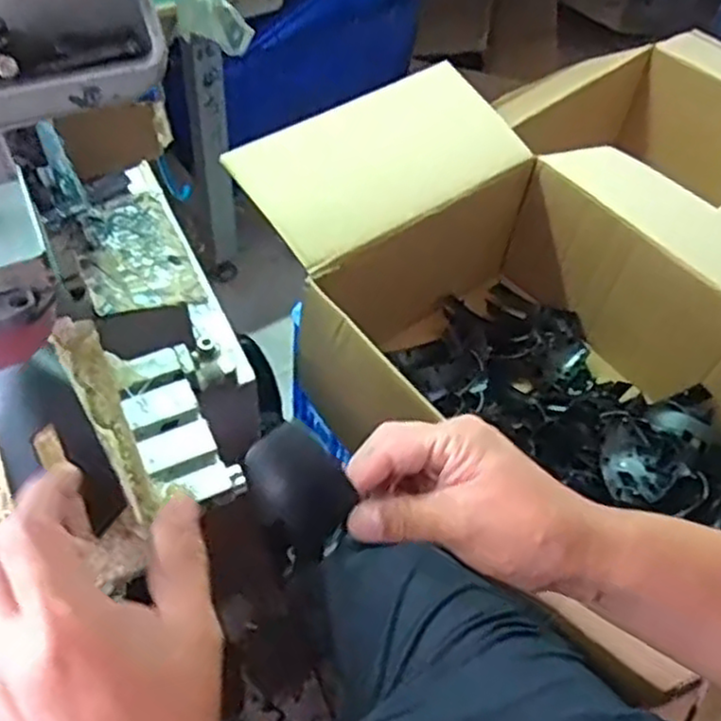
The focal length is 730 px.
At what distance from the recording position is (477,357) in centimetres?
91.7

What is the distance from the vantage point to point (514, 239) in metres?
0.97

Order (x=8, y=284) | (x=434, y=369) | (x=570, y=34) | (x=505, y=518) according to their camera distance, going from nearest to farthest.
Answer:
(x=8, y=284) → (x=505, y=518) → (x=434, y=369) → (x=570, y=34)

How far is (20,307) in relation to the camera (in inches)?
11.80

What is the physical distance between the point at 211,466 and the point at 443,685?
26.2 centimetres

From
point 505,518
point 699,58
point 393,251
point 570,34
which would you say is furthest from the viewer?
point 570,34

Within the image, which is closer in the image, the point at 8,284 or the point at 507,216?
the point at 8,284

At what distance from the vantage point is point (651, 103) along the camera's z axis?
159.5cm

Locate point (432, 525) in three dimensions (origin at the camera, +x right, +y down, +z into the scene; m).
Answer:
(0.038, 0.086, 0.379)

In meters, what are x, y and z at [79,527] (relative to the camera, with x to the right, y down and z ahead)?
(-0.149, 0.088, 0.384)

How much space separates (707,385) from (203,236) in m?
1.01

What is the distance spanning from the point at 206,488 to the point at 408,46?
1.45 m

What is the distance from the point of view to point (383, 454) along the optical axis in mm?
391

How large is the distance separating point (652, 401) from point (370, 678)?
20.52 inches

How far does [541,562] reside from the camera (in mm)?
368

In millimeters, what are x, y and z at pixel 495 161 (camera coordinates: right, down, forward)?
(164, -242, 885)

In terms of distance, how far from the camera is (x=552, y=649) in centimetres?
59.8

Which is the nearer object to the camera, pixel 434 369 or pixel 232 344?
pixel 232 344

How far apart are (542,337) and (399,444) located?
60.1 cm

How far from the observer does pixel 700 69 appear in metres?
1.42

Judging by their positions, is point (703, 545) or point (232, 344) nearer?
point (703, 545)

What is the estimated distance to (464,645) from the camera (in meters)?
0.59

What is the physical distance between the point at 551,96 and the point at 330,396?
1.19m
